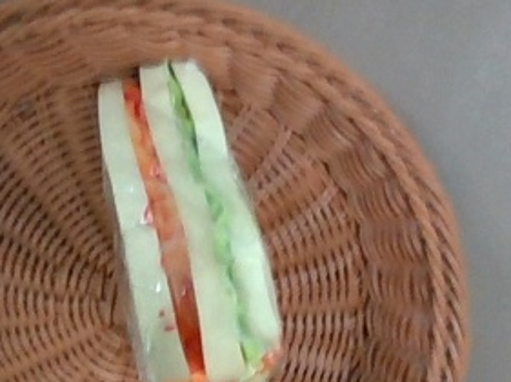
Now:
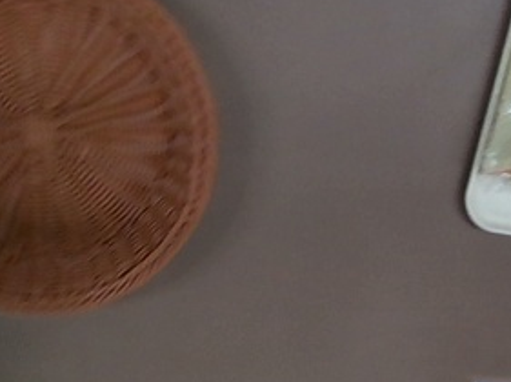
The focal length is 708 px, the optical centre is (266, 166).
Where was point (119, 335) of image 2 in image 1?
out of view
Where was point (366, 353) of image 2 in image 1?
out of view
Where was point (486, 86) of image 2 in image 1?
out of view
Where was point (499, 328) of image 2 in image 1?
out of view
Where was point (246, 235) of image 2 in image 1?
out of view
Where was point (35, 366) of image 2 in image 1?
out of view
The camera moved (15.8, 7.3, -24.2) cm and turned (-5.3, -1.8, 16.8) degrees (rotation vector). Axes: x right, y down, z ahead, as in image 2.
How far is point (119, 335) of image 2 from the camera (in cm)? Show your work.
Match in image 1: out of view, so can't triangulate
Depth ≈ 64.4 cm
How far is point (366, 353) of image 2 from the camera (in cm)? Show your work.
Match in image 1: out of view, so can't triangulate
Depth ≈ 66.0 cm
